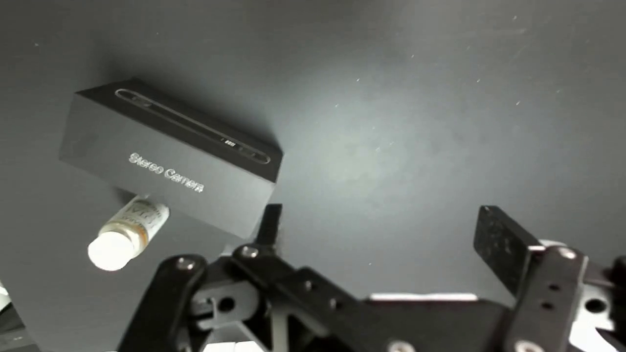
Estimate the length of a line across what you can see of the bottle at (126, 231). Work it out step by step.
Actual span ~ 5.2 cm
Opposite edges: (111, 217), (144, 249)
Span in the image = sqrt((144 - 111)**2 + (249 - 217)**2) = 46 px
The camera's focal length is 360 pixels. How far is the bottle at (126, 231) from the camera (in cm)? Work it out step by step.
Distance from the camera = focal length * actual span / span in the image = 360 * 5.2 / 46 = 40.7 cm
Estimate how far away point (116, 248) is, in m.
0.387
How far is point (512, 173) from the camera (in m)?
0.464
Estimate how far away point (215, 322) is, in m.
0.114
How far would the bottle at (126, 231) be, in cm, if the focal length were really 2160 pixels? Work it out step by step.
Distance from the camera = focal length * actual span / span in the image = 2160 * 5.2 / 46 = 244.2 cm
